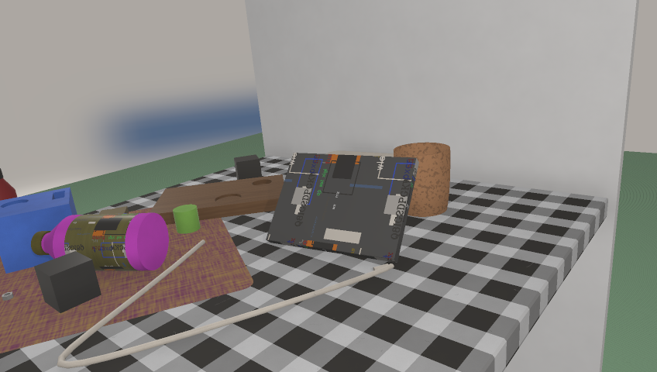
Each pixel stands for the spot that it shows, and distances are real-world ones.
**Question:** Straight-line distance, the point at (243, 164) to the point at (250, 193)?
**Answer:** 5.1 inches.

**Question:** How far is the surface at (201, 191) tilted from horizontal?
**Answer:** 0 deg.

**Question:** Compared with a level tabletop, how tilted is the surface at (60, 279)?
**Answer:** 90 deg.

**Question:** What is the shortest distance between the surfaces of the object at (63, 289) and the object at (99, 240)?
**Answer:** 0.3 inches.

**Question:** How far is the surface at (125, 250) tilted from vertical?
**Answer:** 7 deg.

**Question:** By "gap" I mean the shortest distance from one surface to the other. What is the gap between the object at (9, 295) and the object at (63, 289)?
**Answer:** 1.9 inches.

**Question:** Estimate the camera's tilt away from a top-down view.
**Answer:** 73 deg.

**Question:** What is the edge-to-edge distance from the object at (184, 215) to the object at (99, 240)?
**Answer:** 2.7 inches.

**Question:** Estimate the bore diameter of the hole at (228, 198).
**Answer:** 1.7 inches.

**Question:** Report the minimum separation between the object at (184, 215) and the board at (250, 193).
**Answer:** 0.6 inches.

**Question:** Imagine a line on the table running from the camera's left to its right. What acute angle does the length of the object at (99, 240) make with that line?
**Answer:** 9 deg.

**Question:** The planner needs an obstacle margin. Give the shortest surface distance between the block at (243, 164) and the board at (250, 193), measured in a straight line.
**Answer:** 1.2 inches.

